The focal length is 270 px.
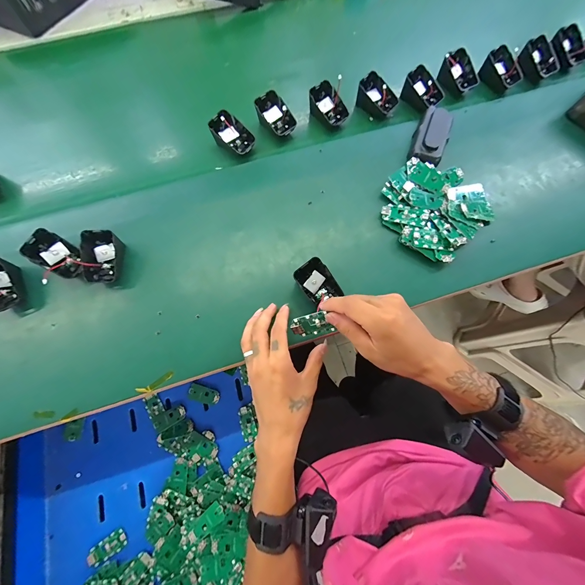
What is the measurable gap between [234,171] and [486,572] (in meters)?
0.56

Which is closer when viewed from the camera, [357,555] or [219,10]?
[357,555]

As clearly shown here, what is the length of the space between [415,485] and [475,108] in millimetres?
612

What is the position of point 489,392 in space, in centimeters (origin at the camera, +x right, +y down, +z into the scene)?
(21.0, 10.6, 28.9)

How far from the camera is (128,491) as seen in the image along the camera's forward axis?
1.691 ft

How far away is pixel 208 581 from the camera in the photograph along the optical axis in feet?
1.44

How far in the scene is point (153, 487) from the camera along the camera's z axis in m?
0.52

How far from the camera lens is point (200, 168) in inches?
17.62

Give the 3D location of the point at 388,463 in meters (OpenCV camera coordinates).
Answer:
(0.156, 0.276, 0.440)

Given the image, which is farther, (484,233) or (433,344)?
(484,233)

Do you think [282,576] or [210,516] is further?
[210,516]

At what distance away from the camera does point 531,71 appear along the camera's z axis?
0.49 m

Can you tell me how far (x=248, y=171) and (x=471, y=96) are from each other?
0.43 m

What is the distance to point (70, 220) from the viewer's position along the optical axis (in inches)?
15.42

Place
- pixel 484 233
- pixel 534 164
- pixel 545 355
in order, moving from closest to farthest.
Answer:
pixel 484 233, pixel 534 164, pixel 545 355

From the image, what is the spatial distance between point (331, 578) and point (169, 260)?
41.0 centimetres

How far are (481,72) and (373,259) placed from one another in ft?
1.39

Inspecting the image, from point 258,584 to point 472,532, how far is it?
248mm

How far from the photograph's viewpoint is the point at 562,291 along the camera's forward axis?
41.00 inches

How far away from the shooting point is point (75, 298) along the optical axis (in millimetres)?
385

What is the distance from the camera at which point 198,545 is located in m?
0.46

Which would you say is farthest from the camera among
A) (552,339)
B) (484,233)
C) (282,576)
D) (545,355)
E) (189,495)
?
(545,355)

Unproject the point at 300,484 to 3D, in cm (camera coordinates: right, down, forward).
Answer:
(1.3, 32.0, 45.2)
